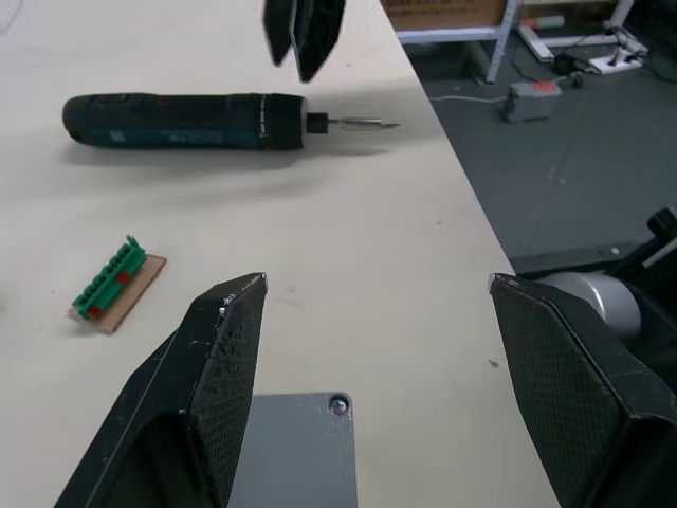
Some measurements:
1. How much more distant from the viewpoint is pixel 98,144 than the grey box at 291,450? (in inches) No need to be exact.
It's 7 inches deeper.
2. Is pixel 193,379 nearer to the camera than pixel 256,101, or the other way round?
Pretty sure it's pixel 193,379.
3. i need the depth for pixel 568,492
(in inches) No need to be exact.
3 inches.
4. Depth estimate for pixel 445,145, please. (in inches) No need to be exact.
I'd estimate 13 inches.
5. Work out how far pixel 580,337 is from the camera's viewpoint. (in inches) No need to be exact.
Roughly 3 inches from the viewpoint.
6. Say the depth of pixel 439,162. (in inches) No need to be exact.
Pixel 439,162 sits about 12 inches away.
